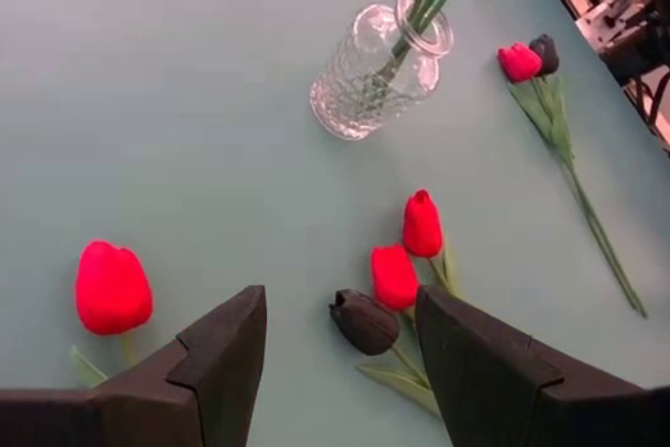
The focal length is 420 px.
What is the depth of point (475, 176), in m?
0.39
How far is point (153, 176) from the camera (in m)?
0.25
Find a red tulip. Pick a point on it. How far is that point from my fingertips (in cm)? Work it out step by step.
Where the fingertips would meet: pixel (346, 307), depth: about 11.0 cm
Red tulip: pixel (113, 290), depth: about 19.7 cm
Ahead = object depth - fingertip depth = 19.7 - 11.0 = 8.7 cm
Right of the fingertips: about -10.3 cm
Down from the fingertips: about 0.8 cm
Total distance = sqrt(ahead^2 + right^2 + down^2) = sqrt(8.7^2 + (-10.3)^2 + 0.8^2) = 13.5 cm
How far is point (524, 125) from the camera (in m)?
0.46
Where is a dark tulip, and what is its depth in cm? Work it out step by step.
Pixel: (363, 319)
Edges: (349, 339), (377, 301)
Apparent span = sqrt((377 - 349)^2 + (339 - 301)^2) = 47 px
Real span: about 3.0 cm
Distance = focal length * real span / apparent span = 420 * 3.0 / 47 = 26.8 cm
